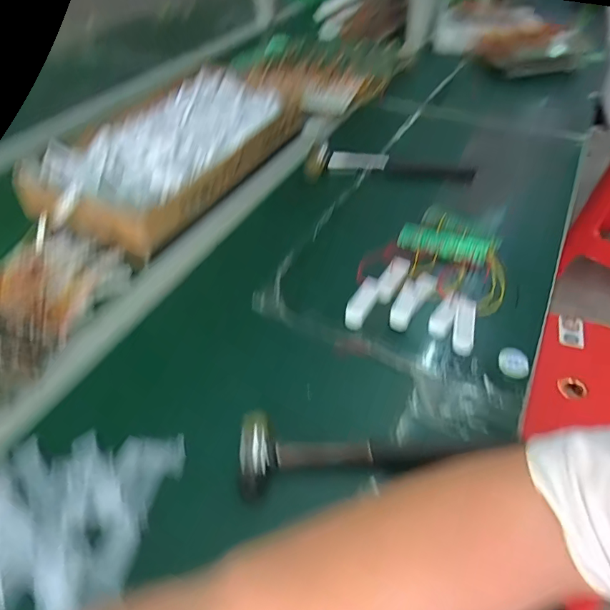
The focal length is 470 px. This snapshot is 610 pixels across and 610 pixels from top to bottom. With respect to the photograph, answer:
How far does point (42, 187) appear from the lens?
630mm

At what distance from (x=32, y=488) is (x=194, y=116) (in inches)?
22.95

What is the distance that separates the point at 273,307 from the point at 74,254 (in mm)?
296

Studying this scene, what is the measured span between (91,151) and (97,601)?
0.575m

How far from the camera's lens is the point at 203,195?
2.064 ft

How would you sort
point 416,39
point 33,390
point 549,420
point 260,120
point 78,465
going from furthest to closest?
point 416,39
point 549,420
point 260,120
point 33,390
point 78,465

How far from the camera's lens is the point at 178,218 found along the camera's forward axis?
0.600 metres

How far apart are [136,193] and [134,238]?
10.3 centimetres

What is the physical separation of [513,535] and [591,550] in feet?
0.141

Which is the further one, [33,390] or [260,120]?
[260,120]

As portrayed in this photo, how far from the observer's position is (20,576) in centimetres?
33.0

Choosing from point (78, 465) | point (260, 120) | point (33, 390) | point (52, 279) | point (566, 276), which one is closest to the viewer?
point (78, 465)

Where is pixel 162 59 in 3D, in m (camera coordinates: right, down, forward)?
(-0.328, -0.565, 1.080)

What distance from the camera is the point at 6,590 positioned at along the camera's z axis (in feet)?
1.065

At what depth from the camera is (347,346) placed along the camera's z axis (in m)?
0.478

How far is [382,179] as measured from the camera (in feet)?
2.291

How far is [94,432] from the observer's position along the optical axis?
40.8 centimetres

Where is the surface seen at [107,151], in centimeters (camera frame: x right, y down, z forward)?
(-28.8, -22.4, 68.5)

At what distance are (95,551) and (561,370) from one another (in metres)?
0.769

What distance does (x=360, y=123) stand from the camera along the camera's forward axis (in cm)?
100.4

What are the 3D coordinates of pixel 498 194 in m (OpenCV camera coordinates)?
(0.439, -0.250, 1.061)

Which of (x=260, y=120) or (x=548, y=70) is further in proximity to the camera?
(x=548, y=70)

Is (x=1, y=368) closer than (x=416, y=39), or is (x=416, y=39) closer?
(x=1, y=368)
